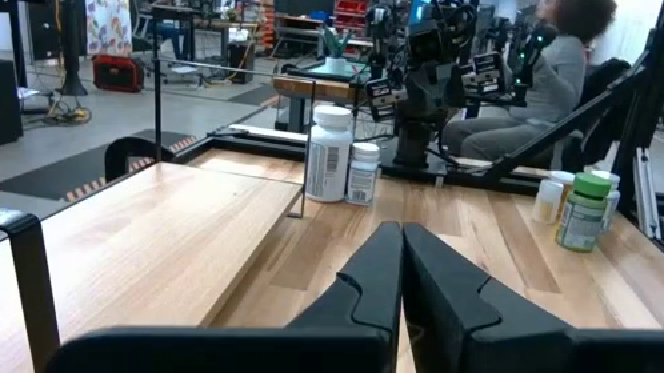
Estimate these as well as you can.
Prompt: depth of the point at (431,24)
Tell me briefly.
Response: In this image, the depth of the point at (431,24) is roughly 568 mm.

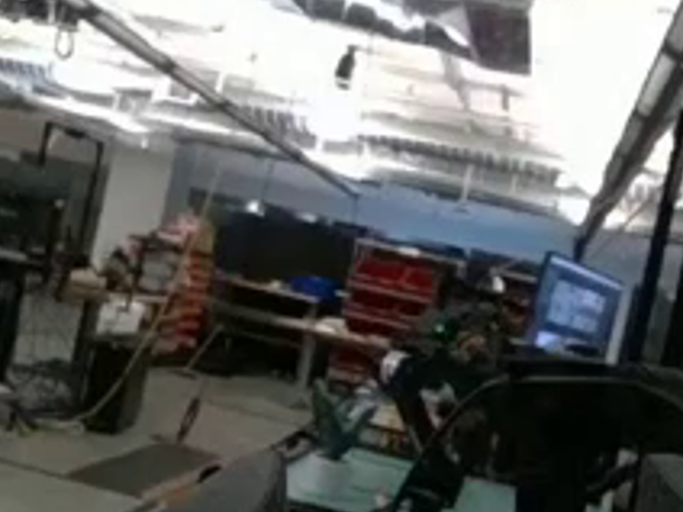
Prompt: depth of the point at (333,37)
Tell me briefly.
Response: In this image, the depth of the point at (333,37) is roughly 5695 mm.

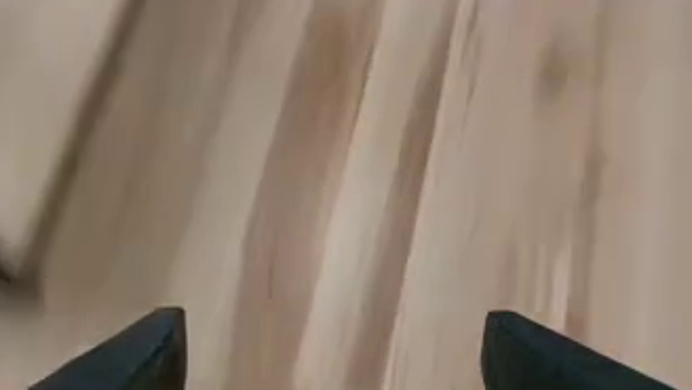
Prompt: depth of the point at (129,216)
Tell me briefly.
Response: In this image, the depth of the point at (129,216) is roughly 353 mm.

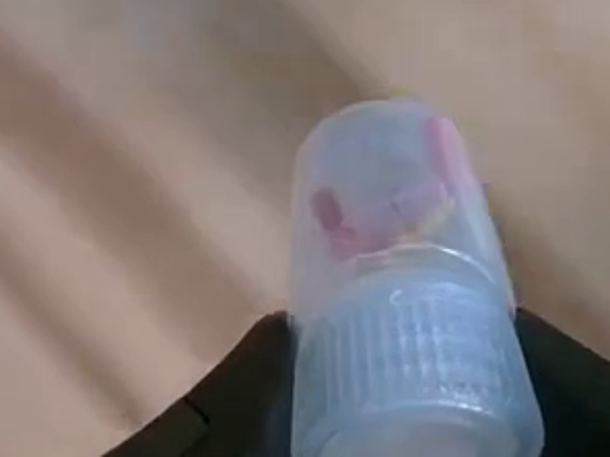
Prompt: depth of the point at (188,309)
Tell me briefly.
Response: In this image, the depth of the point at (188,309) is roughly 291 mm.

